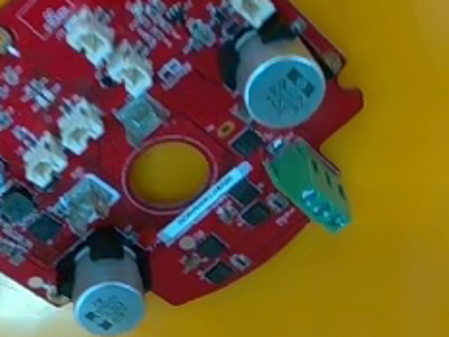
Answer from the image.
real length of the green connector? Round it.

2 centimetres.

Distance of the green connector at column 299, row 170 relative to the circuit board at column 45, row 120? Round it.

6 centimetres.

Give me the range from the camera to the green connector. Round it.

16 centimetres.

